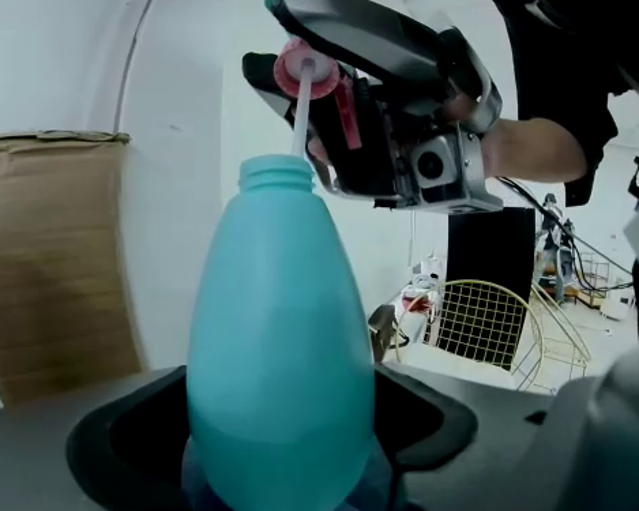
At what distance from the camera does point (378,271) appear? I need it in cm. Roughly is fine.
111 cm
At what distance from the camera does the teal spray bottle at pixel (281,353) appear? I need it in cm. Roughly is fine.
5 cm
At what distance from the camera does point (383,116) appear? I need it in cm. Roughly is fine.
12 cm
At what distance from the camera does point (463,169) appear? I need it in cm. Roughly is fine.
11 cm
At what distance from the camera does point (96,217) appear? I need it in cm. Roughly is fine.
9 cm
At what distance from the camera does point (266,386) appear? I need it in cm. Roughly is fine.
5 cm
